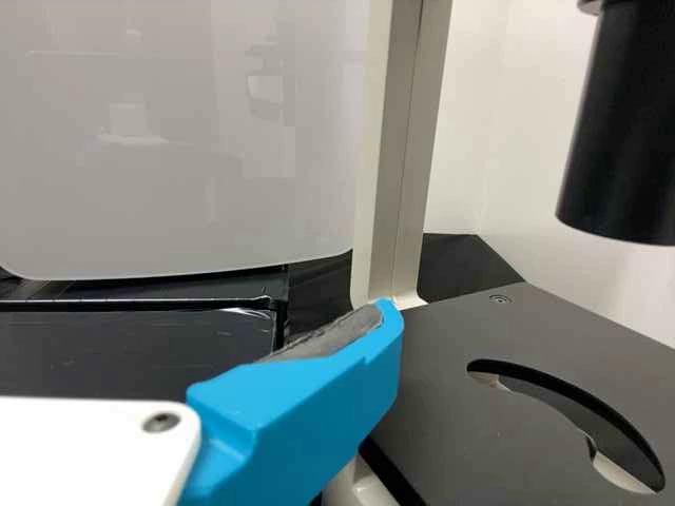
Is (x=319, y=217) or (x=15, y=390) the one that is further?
(x=319, y=217)

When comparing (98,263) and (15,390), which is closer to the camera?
(15,390)

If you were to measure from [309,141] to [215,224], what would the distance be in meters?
0.089

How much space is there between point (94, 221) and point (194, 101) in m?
0.103

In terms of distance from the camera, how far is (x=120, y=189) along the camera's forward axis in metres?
0.300

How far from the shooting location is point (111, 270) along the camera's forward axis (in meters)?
0.322

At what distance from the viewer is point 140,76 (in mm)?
277

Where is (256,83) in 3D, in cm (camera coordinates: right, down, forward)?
(-5.2, -10.8, 29.6)

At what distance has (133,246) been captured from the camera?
31.9 cm

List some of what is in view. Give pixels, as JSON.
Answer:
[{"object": "microscope stage", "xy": [506, 400]}]

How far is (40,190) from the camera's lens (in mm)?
286

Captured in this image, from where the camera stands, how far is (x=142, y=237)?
12.53 inches

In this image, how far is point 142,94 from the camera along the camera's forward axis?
11.07 inches

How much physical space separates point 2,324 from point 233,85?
0.640 feet

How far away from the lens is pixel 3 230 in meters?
0.289

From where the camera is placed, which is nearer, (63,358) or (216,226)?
(63,358)

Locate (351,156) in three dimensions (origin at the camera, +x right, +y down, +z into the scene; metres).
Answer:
(0.010, -0.070, 0.335)

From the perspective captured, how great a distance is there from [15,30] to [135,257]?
5.81 inches
